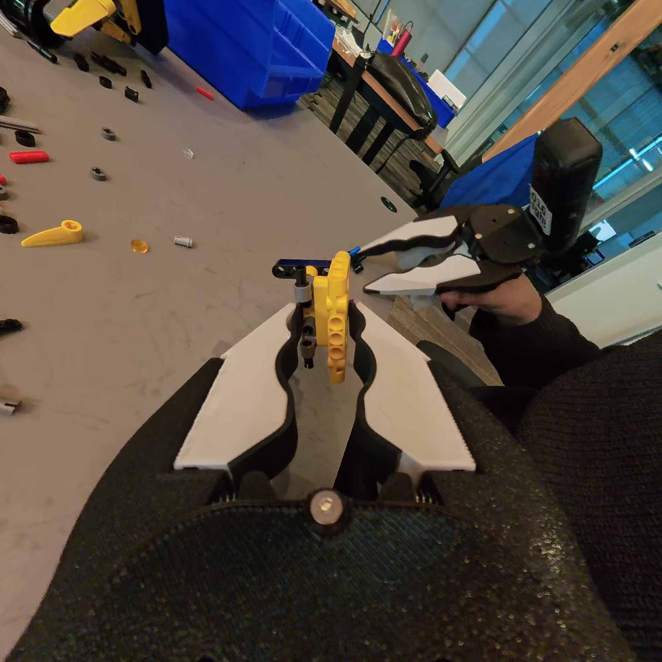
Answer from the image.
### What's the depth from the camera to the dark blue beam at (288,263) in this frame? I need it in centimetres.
roughly 13.5 centimetres

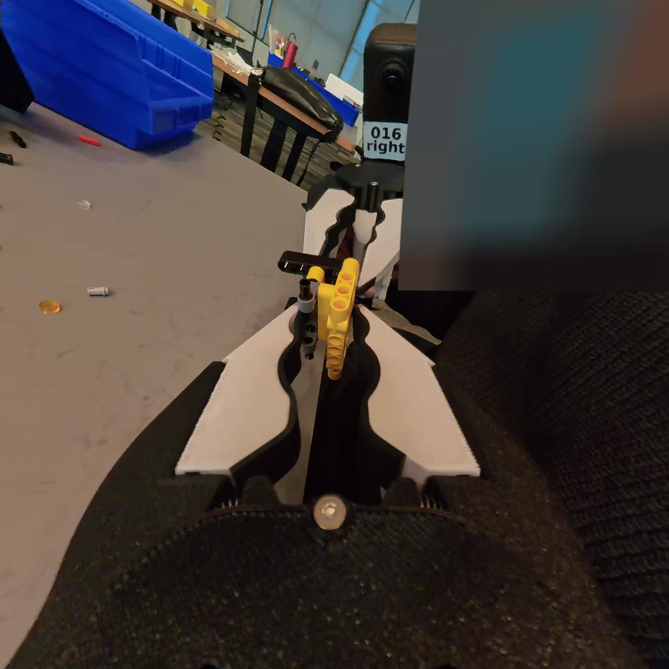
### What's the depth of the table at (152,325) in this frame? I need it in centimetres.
roughly 18.1 centimetres

